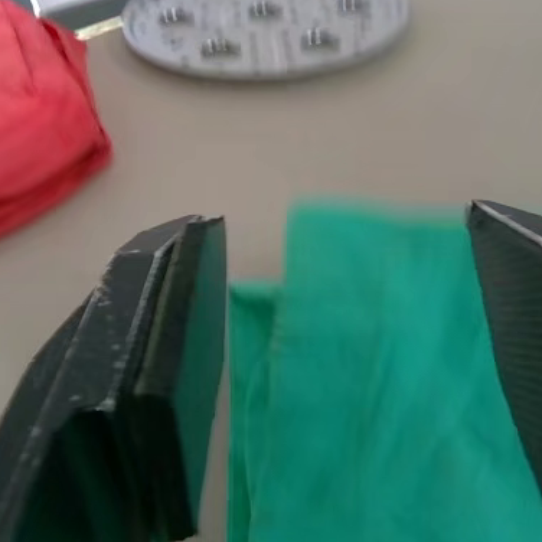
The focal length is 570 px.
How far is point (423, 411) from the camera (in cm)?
17.6
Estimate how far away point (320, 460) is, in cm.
16.7
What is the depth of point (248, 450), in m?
0.173
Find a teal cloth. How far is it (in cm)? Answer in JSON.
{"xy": [375, 434], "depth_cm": 17.2}
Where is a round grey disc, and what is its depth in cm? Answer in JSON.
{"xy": [273, 19], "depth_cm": 43.6}
